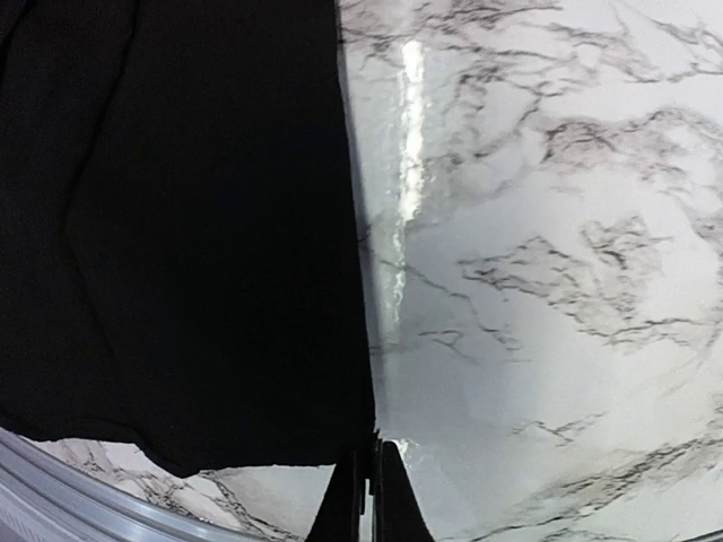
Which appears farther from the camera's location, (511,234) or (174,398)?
(174,398)

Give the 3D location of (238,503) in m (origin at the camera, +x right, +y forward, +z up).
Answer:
(-0.047, 0.138, -0.098)

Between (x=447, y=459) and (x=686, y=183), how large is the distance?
126 millimetres

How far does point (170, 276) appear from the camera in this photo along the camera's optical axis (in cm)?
12.9

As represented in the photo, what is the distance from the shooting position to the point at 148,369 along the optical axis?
0.440 ft

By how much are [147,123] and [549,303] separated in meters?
0.154

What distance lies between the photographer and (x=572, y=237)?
0.352 feet

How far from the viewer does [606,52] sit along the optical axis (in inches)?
3.91

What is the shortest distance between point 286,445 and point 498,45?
0.511 feet

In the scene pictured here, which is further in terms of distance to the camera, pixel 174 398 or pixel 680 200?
pixel 174 398

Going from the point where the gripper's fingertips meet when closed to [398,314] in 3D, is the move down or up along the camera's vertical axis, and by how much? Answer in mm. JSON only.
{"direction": "up", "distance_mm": 37}

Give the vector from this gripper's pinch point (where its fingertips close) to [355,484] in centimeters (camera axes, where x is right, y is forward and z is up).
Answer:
(-0.1, -1.9, 0.6)

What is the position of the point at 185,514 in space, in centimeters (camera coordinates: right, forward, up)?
(-7.8, 14.5, -11.5)

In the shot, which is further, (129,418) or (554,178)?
(129,418)

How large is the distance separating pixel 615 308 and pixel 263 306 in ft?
0.377

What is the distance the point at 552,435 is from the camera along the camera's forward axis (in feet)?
0.366

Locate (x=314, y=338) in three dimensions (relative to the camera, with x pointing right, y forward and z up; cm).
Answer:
(-1.2, 12.2, -2.2)

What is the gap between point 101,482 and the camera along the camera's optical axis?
6.26 inches

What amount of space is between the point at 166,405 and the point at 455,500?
0.115 m

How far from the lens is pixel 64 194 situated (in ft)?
0.437

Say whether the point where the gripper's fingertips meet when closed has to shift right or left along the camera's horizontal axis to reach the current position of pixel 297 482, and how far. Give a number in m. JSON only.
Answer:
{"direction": "left", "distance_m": 0.022}

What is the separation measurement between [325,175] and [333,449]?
92 millimetres

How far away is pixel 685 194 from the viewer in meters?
0.097

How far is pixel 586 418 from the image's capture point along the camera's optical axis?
10.9cm

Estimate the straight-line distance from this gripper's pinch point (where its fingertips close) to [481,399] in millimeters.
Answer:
47
